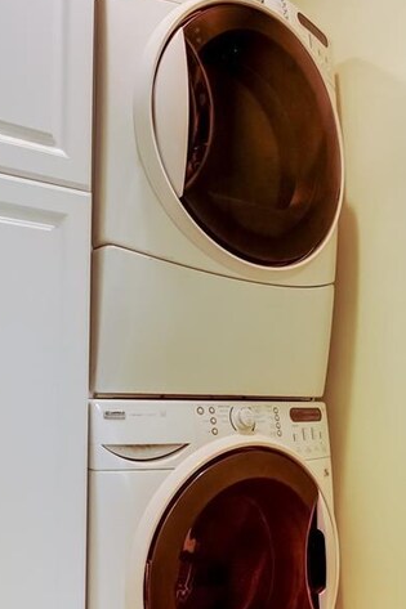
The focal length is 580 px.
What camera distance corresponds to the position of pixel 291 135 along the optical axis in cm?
143

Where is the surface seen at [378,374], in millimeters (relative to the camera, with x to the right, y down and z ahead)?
(431, 184, 1511)

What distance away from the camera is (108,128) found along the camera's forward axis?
1.19m

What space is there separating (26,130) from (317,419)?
93cm

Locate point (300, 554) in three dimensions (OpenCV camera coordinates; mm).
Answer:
(220, 568, 1277)

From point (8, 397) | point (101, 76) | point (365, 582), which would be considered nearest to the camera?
point (8, 397)

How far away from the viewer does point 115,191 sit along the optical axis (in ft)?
3.82

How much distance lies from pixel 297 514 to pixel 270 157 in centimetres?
80

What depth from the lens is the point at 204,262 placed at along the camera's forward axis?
4.06ft

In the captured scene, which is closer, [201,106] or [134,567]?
[134,567]

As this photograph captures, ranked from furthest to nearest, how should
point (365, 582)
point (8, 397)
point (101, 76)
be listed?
1. point (365, 582)
2. point (101, 76)
3. point (8, 397)

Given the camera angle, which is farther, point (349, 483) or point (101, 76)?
point (349, 483)

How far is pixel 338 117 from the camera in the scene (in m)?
1.64

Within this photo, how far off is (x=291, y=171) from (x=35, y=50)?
0.61m

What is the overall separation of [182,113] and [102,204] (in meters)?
0.24

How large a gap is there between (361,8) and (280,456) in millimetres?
1189

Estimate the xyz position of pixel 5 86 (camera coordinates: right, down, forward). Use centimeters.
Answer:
(-35, -38, 106)

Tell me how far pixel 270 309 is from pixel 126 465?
0.50m

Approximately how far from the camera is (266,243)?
1344mm

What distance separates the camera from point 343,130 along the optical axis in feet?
5.59

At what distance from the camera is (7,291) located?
1.00 m

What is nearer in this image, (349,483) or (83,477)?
(83,477)

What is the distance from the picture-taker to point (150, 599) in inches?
40.7
